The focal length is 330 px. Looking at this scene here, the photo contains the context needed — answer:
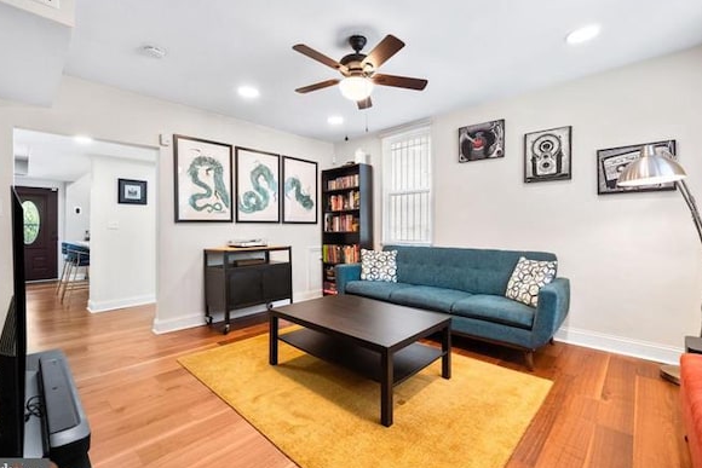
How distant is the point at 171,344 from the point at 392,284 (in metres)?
2.33

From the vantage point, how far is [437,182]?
4004 millimetres

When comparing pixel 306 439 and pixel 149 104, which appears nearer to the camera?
pixel 306 439

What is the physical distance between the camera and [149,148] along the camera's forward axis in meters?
3.42

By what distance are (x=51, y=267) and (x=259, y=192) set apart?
627 cm

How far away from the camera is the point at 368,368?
2094mm

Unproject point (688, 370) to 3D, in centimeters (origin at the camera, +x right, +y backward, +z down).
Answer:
(167, -162, 68)

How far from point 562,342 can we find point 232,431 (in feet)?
9.76

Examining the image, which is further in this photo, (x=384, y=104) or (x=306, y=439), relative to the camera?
(x=384, y=104)

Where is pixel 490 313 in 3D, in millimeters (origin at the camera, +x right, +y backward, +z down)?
(1164, -2720, 664)

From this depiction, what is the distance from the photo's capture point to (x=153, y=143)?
339cm

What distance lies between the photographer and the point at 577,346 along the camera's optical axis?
3024 millimetres

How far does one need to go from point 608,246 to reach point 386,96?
8.23 feet

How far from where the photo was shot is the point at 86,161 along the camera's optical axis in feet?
17.9

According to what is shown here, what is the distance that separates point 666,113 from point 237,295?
425 cm

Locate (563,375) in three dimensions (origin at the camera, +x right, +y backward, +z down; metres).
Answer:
(1.60, -2.46, 1.06)

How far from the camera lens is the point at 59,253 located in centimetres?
734

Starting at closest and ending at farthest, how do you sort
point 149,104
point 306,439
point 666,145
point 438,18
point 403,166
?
point 306,439 < point 438,18 < point 666,145 < point 149,104 < point 403,166

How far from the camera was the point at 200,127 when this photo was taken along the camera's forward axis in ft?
12.2

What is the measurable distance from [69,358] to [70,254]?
142 inches

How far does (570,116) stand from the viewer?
10.0ft

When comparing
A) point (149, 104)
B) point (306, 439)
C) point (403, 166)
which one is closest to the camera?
point (306, 439)

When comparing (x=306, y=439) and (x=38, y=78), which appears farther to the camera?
(x=38, y=78)
